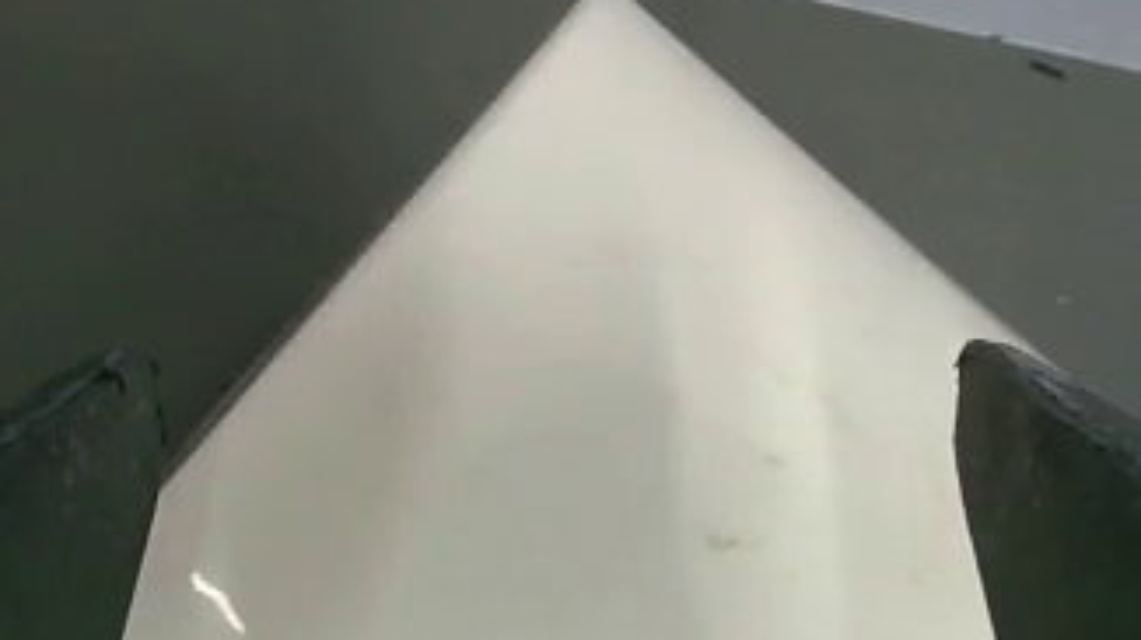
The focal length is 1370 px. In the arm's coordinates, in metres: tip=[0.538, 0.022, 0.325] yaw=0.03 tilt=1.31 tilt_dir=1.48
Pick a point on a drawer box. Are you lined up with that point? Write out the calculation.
Drawer box: at (631, 515)
Where the gripper would land, going straight down: (394, 478)
Gap right in the image: about 0.037 m
Gap up in the image: about -0.002 m
Image right, in the arm's axes = (cos(yaw), sin(yaw)) = (cos(0.03), sin(0.03)) = (1.000, 0.030)
Image up, in the arm's axes = (-sin(yaw), cos(yaw)) = (-0.030, 1.000)
Move = gap right * image right + gap up * image up = 0.037 * (1.000, 0.030) + (-0.002) * (-0.030, 1.000) = (0.037, -0.001) m
Goal = tip + move = (0.538, 0.022) + (0.037, -0.001) = (0.575, 0.021) m
Length of the move = sqrt(0.037^2 + (-0.001)^2) = 0.037 m
Lined up (within 0.02 m)? 0.037 >= 0.02, so no
